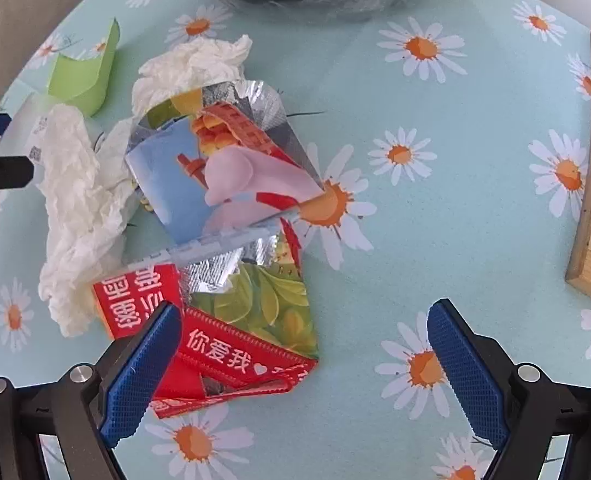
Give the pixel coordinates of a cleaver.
Not in frame.

distance from camera to the tissue located at (x=84, y=200)? Measure in inches.
6.3

How far off is the red wrapper located at (x=235, y=357) from whoever took this picture? Measure in inches.
6.1

What's the distance to the surface at (x=352, y=191) from the camera position? Measure in inches.
7.0

